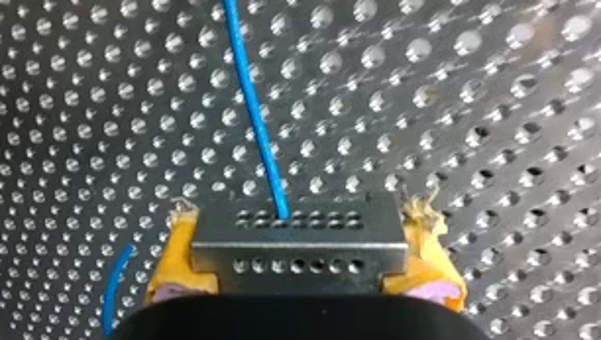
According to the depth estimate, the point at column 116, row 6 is 0.30 m from the camera.
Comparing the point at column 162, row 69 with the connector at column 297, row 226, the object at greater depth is the point at column 162, row 69.
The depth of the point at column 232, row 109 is 0.30 m.
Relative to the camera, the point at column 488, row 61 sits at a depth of 0.24 m.
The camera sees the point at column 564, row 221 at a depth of 0.26 m.
